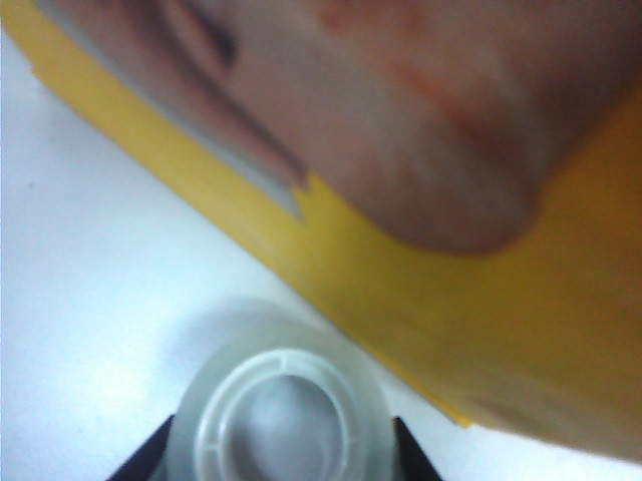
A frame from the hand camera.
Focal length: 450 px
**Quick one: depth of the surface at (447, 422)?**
112 millimetres

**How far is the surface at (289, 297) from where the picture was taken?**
118 millimetres

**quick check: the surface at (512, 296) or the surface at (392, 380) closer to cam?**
the surface at (512, 296)

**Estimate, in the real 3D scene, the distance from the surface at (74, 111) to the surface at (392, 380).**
111 millimetres

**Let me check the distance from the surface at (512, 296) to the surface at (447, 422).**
82 millimetres

